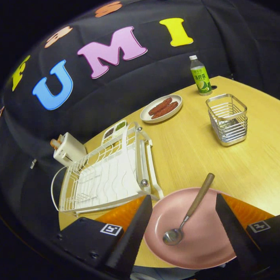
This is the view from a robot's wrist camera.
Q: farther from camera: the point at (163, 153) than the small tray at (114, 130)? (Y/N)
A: N
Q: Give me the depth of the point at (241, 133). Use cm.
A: approximately 22.1 cm
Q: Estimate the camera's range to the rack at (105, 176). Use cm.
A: approximately 44.6 cm
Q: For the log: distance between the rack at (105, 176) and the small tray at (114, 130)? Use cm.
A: approximately 29.7 cm
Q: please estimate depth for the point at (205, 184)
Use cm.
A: approximately 19.9 cm
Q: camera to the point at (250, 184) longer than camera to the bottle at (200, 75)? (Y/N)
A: N
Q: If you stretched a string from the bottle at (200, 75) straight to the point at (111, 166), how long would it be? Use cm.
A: approximately 52.3 cm
